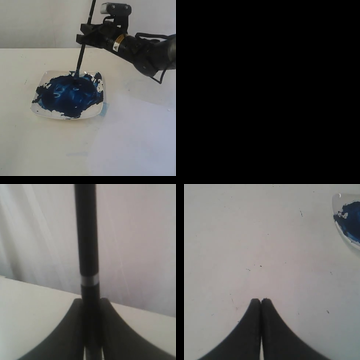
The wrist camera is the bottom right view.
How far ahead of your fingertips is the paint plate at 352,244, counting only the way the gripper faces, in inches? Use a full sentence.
Moving straight along its axis, the tool tip reaches the level of the paint plate at 352,244 after 8.6 in.

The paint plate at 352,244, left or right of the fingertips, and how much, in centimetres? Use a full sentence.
The left-right offset of the paint plate at 352,244 with respect to the end effector is 16.8 cm to the right.

